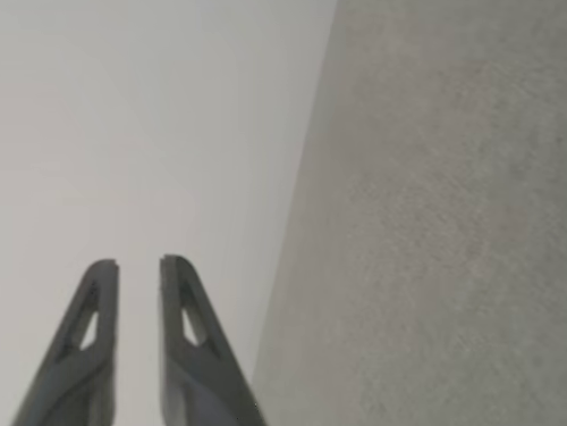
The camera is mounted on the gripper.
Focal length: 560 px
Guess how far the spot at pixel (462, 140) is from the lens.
about 9.3 inches
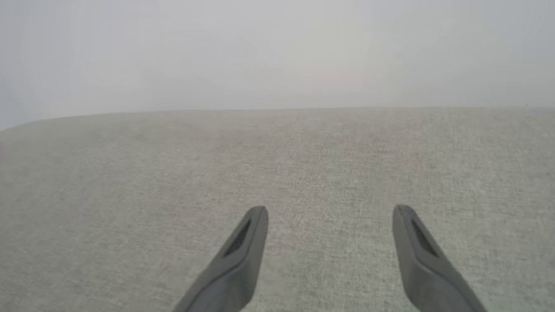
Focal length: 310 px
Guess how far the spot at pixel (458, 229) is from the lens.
about 5.7 inches
